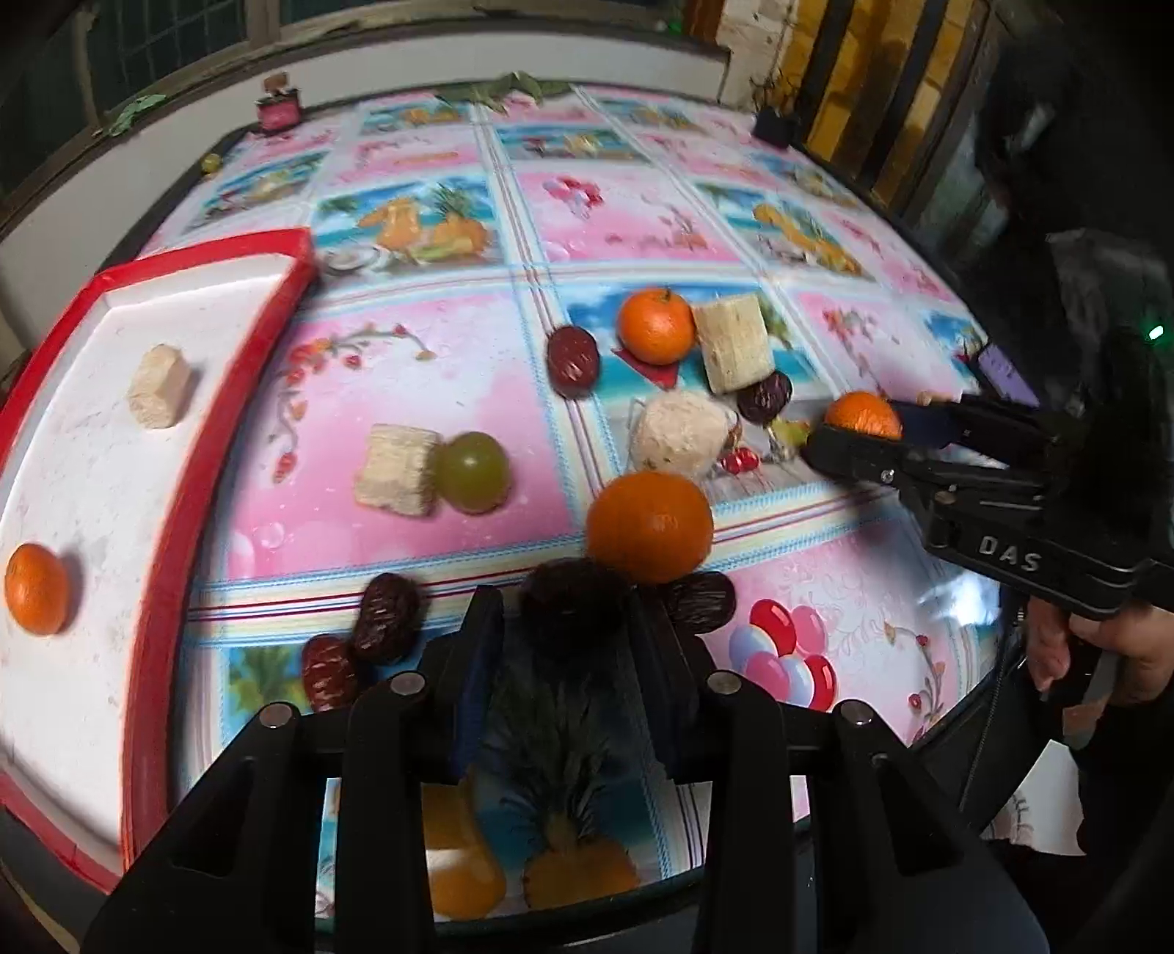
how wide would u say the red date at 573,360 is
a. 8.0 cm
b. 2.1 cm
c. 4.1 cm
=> b. 2.1 cm
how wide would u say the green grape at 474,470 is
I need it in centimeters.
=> 2.3 cm
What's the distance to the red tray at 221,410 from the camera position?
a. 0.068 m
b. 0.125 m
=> b. 0.125 m
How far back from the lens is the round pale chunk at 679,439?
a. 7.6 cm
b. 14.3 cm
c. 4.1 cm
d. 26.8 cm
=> b. 14.3 cm
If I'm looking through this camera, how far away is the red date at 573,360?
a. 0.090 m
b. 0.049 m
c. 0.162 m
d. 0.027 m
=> c. 0.162 m
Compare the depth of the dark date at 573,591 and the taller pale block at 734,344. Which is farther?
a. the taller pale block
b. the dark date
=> a. the taller pale block
